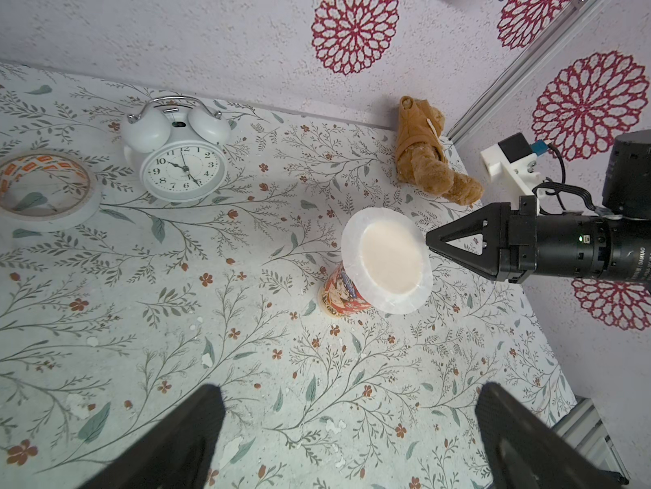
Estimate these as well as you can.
An arrow in the image starts at the white alarm clock and ends at the tape roll. Ignoring vertical movement, which way does it point, left or right? -> left
Going sideways from the right border of the picture to the white alarm clock, would the path cross the tape roll's horizontal position? -> no
